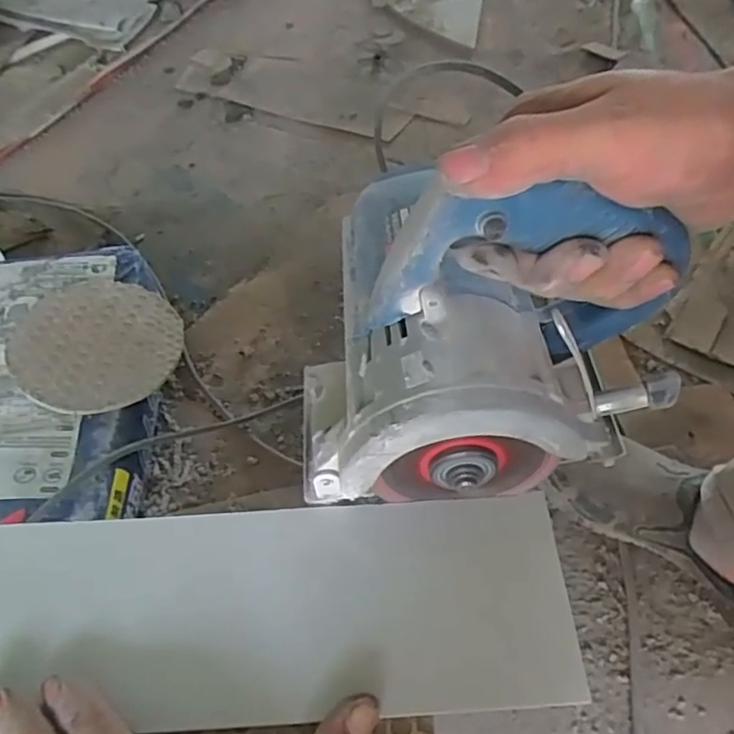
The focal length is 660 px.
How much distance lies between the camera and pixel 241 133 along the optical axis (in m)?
1.005

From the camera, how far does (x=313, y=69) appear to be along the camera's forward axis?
114.1 cm

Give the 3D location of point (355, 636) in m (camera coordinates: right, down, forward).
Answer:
(-0.006, 0.135, 0.330)

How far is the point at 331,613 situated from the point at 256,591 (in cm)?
4.0

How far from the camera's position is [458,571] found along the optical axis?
348 mm

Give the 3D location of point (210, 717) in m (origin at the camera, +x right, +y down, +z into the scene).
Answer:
(-0.072, 0.162, 0.305)

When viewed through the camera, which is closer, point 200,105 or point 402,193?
point 402,193

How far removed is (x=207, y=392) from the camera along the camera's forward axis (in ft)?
2.433

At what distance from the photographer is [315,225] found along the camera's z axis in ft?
2.924

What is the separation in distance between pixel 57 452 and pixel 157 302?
188 millimetres

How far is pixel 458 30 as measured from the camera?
3.914ft

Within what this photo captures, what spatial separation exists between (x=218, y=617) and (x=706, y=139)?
12.09 inches

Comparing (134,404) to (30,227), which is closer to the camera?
(134,404)

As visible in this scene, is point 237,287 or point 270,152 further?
point 270,152

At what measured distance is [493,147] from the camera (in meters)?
0.251

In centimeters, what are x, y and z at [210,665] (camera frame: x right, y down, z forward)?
(-7.6, 14.4, 31.9)

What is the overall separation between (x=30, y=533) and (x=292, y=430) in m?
0.380

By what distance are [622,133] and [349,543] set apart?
23.8 centimetres

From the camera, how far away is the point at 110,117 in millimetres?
1031

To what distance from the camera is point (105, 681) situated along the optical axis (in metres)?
0.312

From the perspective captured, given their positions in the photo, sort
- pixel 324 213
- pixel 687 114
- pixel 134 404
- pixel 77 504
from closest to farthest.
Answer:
pixel 687 114, pixel 77 504, pixel 134 404, pixel 324 213

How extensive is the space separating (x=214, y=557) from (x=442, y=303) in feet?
0.586

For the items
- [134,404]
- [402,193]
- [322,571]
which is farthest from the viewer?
[134,404]
